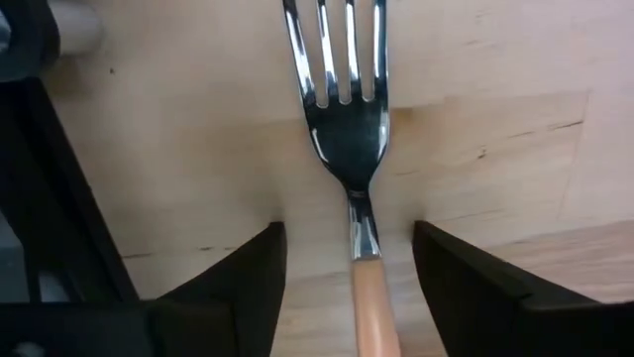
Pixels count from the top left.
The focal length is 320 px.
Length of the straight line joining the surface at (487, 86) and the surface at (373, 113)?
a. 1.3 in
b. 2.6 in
a. 1.3 in
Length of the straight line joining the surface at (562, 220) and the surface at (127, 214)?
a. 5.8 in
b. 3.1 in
a. 5.8 in
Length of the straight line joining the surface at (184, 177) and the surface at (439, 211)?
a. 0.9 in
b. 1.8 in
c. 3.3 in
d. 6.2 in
c. 3.3 in
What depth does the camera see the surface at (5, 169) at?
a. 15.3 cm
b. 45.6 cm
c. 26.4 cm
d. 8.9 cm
d. 8.9 cm
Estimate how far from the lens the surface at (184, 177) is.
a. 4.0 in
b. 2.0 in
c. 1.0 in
a. 4.0 in
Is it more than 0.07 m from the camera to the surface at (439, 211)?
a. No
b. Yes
b. Yes
